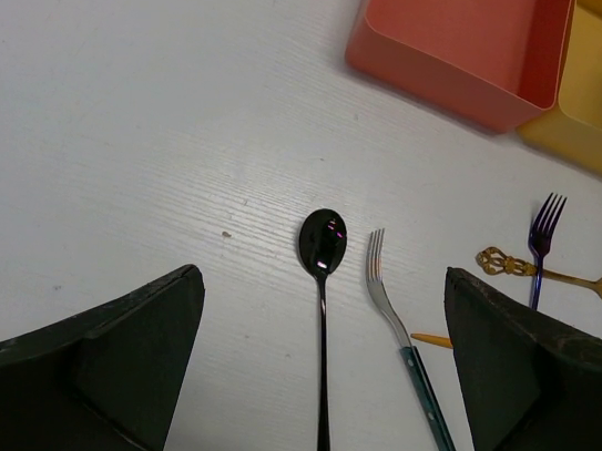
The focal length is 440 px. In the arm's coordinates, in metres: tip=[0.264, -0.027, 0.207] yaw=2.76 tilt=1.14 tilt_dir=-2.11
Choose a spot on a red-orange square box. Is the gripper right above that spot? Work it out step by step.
Red-orange square box: pixel (465, 33)
Where the gripper would land: (250, 303)
Gap right in the picture ≈ 0.198 m
Gap up in the picture ≈ 0.270 m
Picture right, in the arm's axes = (cos(yaw), sin(yaw)) = (cos(2.76), sin(2.76)) = (-0.928, 0.372)
Picture up, in the arm's axes = (-sin(yaw), cos(yaw)) = (-0.372, -0.928)
Move = gap right × picture right + gap up × picture up = 0.198 × (-0.928, 0.372) + 0.270 × (-0.372, -0.928) = (-0.284, -0.177) m
Target = tip + move = (0.264, -0.027) + (-0.284, -0.177) = (-0.020, -0.204) m
Length of the move = √((-0.284)² + (-0.177)²) = 0.335 m
Lined up (within 0.02 m)? 0.335 ≥ 0.02, so no
